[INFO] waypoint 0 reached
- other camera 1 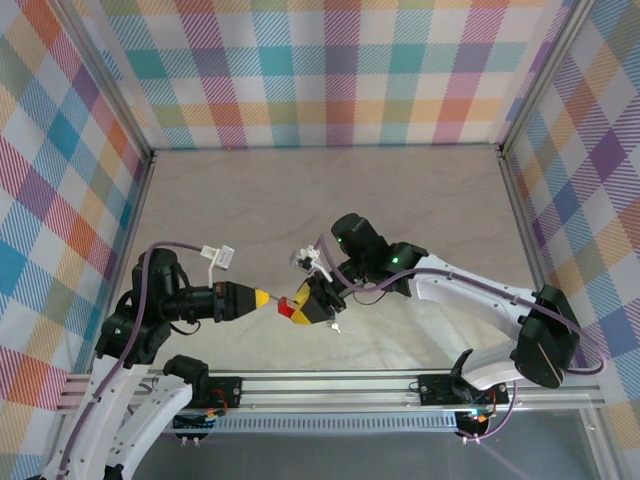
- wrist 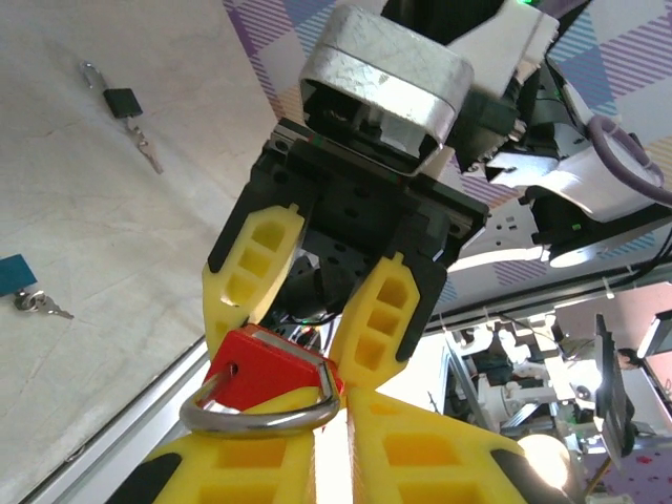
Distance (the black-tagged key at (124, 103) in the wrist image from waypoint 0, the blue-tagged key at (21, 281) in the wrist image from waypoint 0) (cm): 22.5
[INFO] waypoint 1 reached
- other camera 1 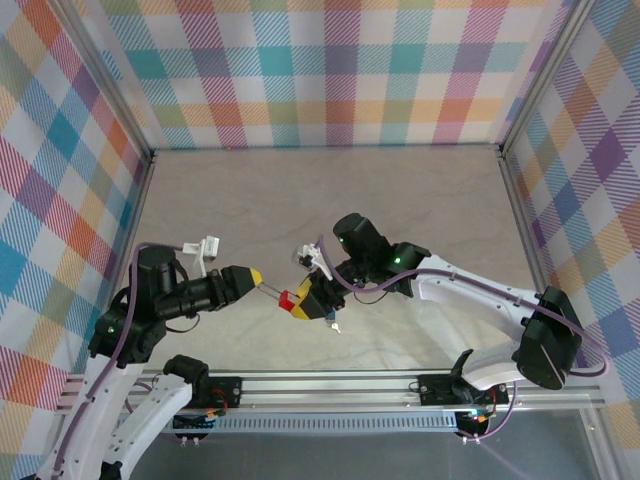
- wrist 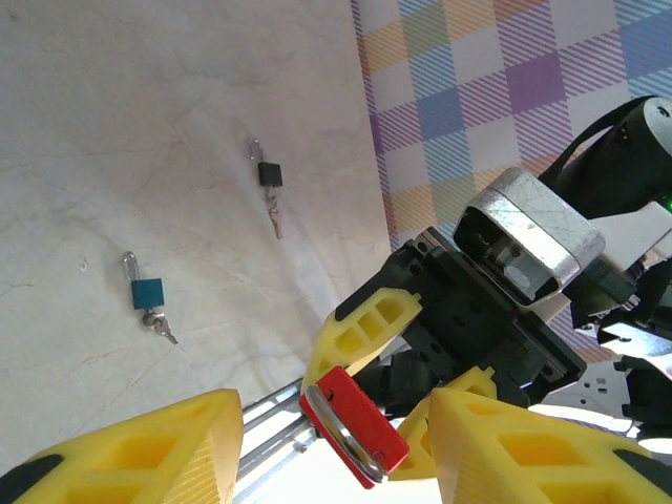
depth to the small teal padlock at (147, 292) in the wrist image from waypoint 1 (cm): 34.7
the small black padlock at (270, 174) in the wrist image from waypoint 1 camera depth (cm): 51.0
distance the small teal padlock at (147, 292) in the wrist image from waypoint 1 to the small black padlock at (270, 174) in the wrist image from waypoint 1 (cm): 22.3
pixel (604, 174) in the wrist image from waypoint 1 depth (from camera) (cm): 19.3
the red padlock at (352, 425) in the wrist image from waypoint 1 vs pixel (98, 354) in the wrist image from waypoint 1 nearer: red padlock at (352, 425) in the wrist image from waypoint 1
